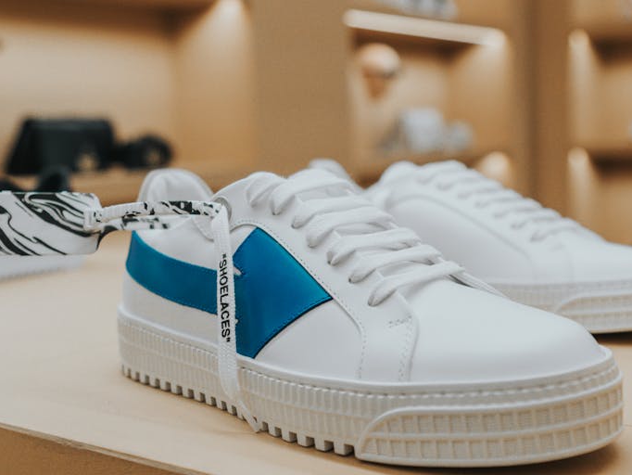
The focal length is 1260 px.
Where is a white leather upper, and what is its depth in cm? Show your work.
Pixel: (354, 326)
Edges: (138, 235), (601, 360)
Apparent size = sqrt((601 - 138)^2 + (360 - 235)^2) = 480 px
Physical size ≈ 24.3 cm
Depth = focal length * physical size / apparent size = 1260 * 24.3 / 480 = 63.8 cm
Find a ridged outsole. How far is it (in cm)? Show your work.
Pixel: (392, 409)
Edges: (123, 371), (616, 432)
Apparent size = sqrt((616 - 123)^2 + (432 - 371)^2) = 497 px
Physical size ≈ 23.7 cm
Depth = focal length * physical size / apparent size = 1260 * 23.7 / 497 = 60.1 cm
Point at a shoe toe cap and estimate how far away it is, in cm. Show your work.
Pixel: (495, 341)
Edges: (417, 338), (605, 351)
Apparent size = sqrt((605 - 417)^2 + (351 - 338)^2) = 188 px
Physical size ≈ 9.1 cm
Depth = focal length * physical size / apparent size = 1260 * 9.1 / 188 = 61.0 cm
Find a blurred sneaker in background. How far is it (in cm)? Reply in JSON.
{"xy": [536, 250], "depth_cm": 87.1}
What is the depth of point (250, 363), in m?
0.669
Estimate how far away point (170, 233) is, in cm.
75.2
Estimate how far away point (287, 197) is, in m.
0.697
